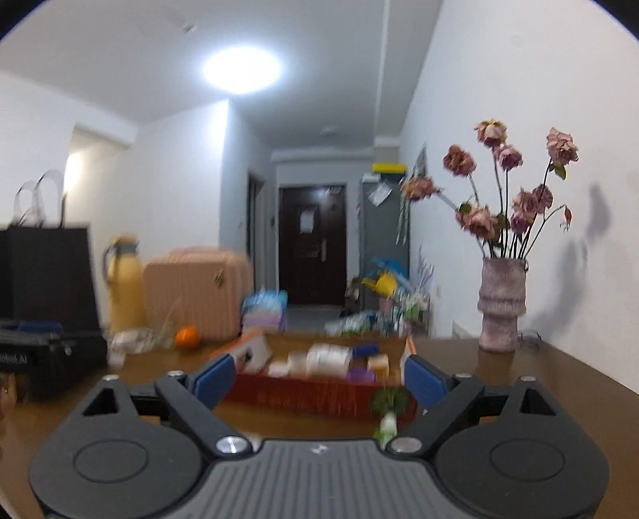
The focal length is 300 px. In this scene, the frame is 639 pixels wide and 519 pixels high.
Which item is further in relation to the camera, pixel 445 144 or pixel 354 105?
pixel 354 105

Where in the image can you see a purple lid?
(361, 376)

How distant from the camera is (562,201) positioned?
584 millimetres

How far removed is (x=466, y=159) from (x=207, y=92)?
3017mm

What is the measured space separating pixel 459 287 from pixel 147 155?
11.562 ft

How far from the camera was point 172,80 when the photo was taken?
6.829ft

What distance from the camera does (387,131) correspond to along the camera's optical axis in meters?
3.378

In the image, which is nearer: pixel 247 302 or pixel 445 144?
pixel 247 302

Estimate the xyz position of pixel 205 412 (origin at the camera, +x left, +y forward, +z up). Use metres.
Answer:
(0.030, 0.069, -0.032)

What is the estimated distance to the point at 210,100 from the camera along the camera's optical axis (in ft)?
8.602

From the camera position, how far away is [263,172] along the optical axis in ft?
13.879

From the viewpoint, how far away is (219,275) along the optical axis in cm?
71.6

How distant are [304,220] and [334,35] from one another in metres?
3.324

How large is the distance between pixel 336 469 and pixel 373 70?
3.006 meters

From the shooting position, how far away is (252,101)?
2.802 m

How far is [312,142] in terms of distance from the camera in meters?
4.220

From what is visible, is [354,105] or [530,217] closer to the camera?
[530,217]

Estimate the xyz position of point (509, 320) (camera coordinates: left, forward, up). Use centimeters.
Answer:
(-46.6, 63.2, -8.0)
